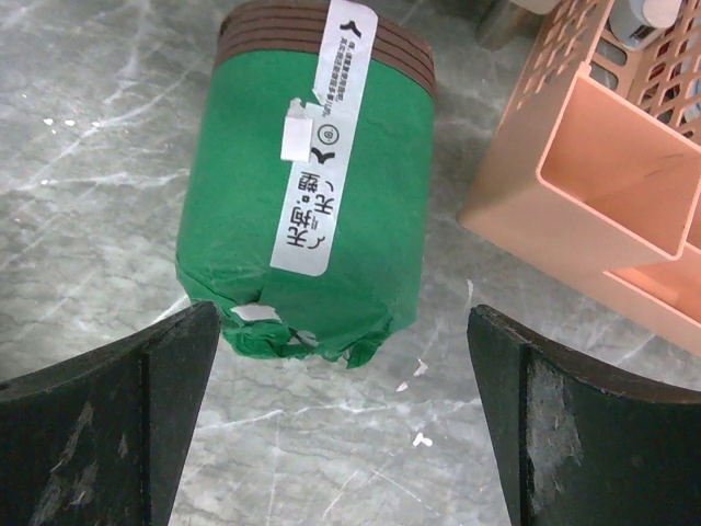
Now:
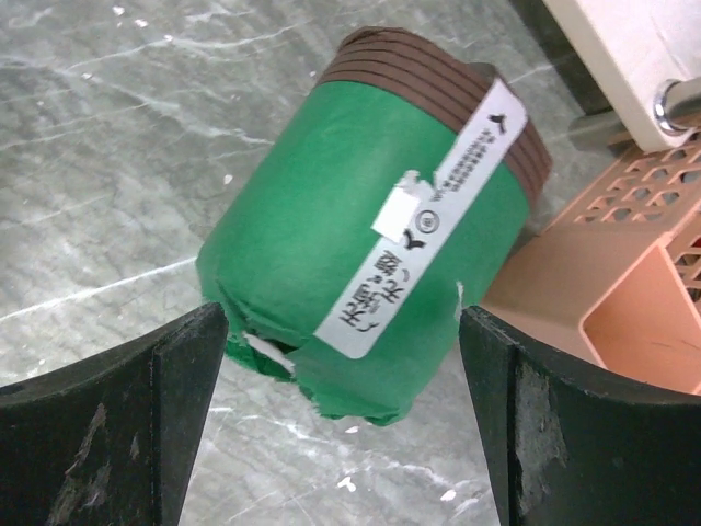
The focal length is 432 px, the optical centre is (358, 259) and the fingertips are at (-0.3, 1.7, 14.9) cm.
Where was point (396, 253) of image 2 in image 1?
[313, 171]
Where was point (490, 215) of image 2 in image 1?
[386, 108]
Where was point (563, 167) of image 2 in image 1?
[487, 71]
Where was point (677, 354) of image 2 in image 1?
[673, 174]
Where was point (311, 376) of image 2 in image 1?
[301, 317]
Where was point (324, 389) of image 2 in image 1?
[324, 329]
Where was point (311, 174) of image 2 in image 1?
[218, 145]
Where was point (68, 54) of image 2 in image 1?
[24, 172]
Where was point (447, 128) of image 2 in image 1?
[309, 53]
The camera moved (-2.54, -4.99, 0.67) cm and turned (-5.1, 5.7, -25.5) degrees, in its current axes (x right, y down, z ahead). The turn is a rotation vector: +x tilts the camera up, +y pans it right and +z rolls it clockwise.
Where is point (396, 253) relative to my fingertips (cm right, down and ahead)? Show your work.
Match in image 1: (313, 171)
Lens distortion: small
With the camera's turn undone = (313, 171) rotated by (5.1, -5.7, 25.5) degrees = (321, 109)
Shift in y = 109 - 253 = -144 px
Pixels from centre = 109 - 259 = -150 px
Depth = (focal length · move down - pixels from centre · move ahead) / shift = (432 · (-4.99) - (-150) · 0.67) / (-144) = (-2155.68 - (-100.5)) / (-144) = -2055.18 / (-144) = 14.3 cm
Right of the camera = (x - centre x) · depth / focal length = (396 - 358) · 14.3 / 432 = 1.3 cm
Down from the camera = (y - centre y) · depth / focal length = (253 - 259) · 14.3 / 432 = -0.2 cm
Offset = (right, down, depth) - fingertips = (1.3, -0.2, 14.3) - (-0.3, 1.7, 14.9) = (1.6, -1.9, -0.6) cm
Between the fingers? maybe
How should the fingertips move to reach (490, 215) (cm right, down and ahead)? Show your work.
Match in image 1: (386, 108)
Lens distortion: small
With the camera's turn undone = (386, 108) rotated by (5.1, -5.7, 25.5) degrees = (417, 85)
Shift in y = 85 - 215 = -130 px
Pixels from centre = 85 - 259 = -174 px
Depth = (focal length · move down - pixels from centre · move ahead) / shift = (432 · (-4.99) - (-174) · 0.67) / (-130) = (-2155.68 - (-116.58)) / (-130) = -2039.1 / (-130) = 15.7 cm
Right of the camera = (x - centre x) · depth / focal length = (490 - 358) · 15.7 / 432 = 4.8 cm
Down from the camera = (y - centre y) · depth / focal length = (215 - 259) · 15.7 / 432 = -1.6 cm
Offset = (right, down, depth) - fingertips = (4.8, -1.6, 15.7) - (-0.3, 1.7, 14.9) = (5.1, -3.3, 0.8) cm
Between the fingers? no
